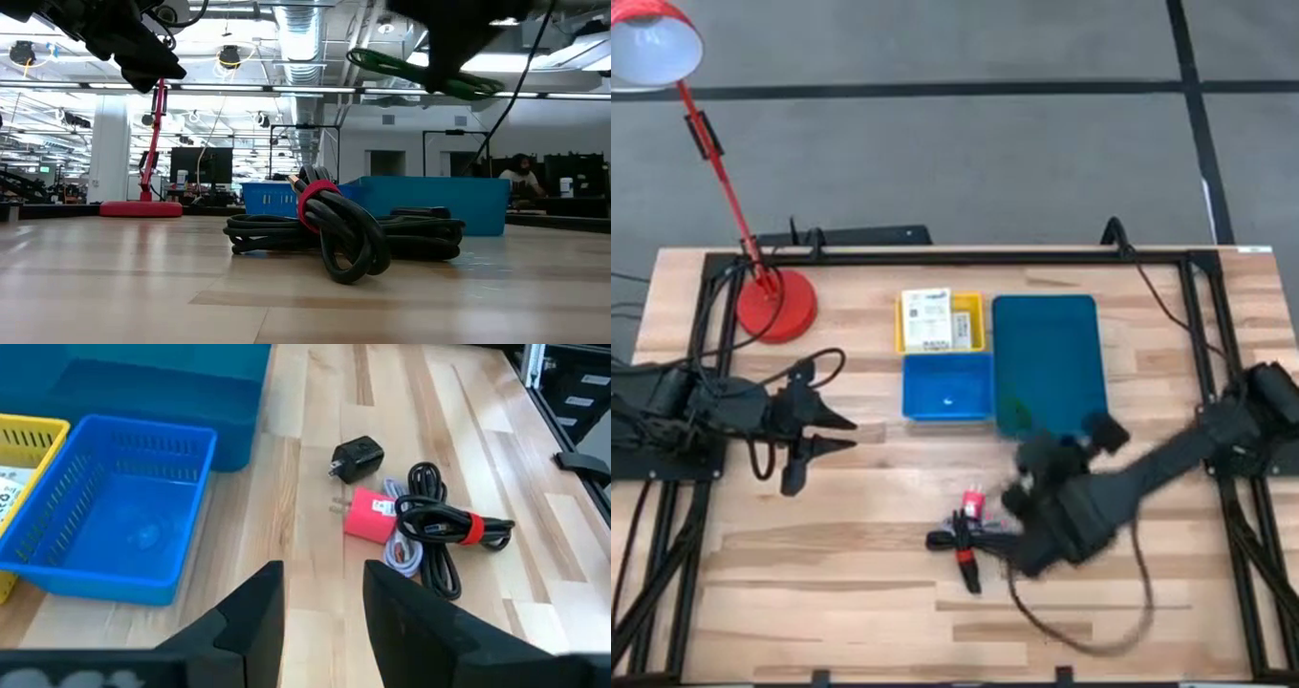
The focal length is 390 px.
depth at the small black plug at [359, 457] - 14.5 in
the spot at pixel [94, 633] distance from lens - 10.2 in
nearer the camera, the spot at pixel [211, 641] or the spot at pixel [297, 401] - The spot at pixel [211, 641]
